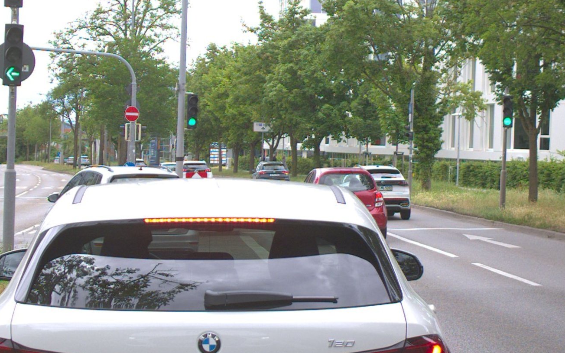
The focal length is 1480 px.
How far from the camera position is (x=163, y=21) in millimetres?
73952

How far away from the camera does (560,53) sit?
129 ft

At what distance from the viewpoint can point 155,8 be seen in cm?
7526

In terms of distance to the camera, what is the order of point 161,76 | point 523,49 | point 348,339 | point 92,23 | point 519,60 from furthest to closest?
point 92,23 > point 161,76 > point 519,60 > point 523,49 > point 348,339

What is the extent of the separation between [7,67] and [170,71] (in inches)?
1679

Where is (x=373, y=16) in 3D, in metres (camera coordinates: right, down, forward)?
(3.73, -6.50, 60.94)

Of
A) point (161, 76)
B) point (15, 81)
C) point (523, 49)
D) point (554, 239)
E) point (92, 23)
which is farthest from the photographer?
point (92, 23)

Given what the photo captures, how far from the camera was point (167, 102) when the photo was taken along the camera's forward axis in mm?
63425

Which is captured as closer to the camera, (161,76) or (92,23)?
(161,76)

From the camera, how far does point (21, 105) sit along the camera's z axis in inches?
812

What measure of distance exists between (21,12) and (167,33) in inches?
2232

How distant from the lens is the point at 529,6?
38136mm

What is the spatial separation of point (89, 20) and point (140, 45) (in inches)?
549

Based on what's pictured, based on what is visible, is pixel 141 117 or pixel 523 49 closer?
pixel 523 49

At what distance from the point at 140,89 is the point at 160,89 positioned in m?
6.23

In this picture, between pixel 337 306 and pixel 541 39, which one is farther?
pixel 541 39

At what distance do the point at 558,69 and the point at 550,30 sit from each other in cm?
431

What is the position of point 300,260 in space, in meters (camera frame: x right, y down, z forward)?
(0.06, 0.26, 4.69)

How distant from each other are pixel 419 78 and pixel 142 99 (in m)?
11.9

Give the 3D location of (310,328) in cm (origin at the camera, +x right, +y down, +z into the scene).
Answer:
(9, 47, 464)

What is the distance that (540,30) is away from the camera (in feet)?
128

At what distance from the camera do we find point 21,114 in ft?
67.5

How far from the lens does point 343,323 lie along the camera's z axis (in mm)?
4653
